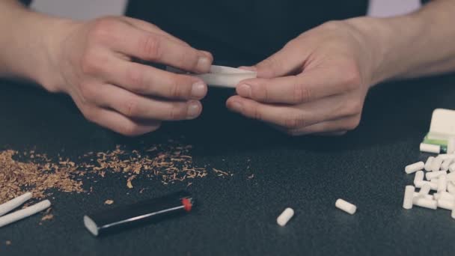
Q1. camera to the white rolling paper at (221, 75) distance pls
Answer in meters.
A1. 0.563 meters

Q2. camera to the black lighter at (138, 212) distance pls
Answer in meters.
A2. 0.506 meters

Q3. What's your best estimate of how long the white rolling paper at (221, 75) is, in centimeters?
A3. 6.6 centimeters

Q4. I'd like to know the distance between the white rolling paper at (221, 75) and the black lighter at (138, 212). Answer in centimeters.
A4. 12.3 centimeters

